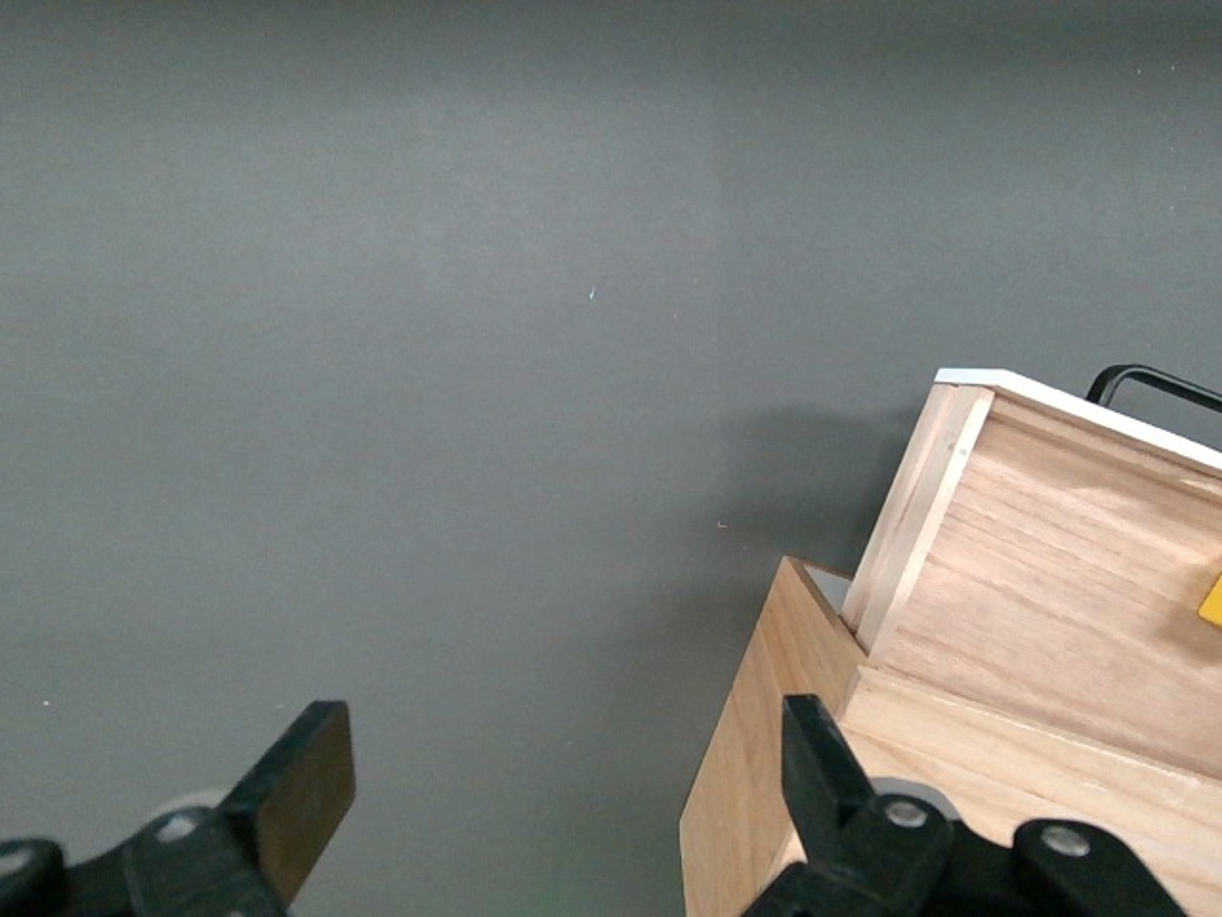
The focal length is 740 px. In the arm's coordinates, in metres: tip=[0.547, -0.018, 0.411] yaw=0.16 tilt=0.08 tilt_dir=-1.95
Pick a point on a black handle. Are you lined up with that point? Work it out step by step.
Black handle: at (1110, 381)
Going straight down, the gripper lands at: (625, 462)
Error right in the image: about 0.276 m
Error up in the image: about 0.066 m
Image right, in the arm's axes = (cos(yaw), sin(yaw)) = (cos(0.16), sin(0.16)) = (0.987, 0.159)
Image up, in the arm's axes = (-sin(yaw), cos(yaw)) = (-0.159, 0.987)
Move = error right * image right + error up * image up = 0.276 * (0.987, 0.159) + 0.066 * (-0.159, 0.987) = (0.262, 0.109) m
Goal = tip + move = (0.547, -0.018) + (0.262, 0.109) = (0.809, 0.091) m
Distance to move = sqrt(0.262^2 + 0.109^2) = 0.284 m
Lined up (within 0.02 m)? 0.284 >= 0.02, so no
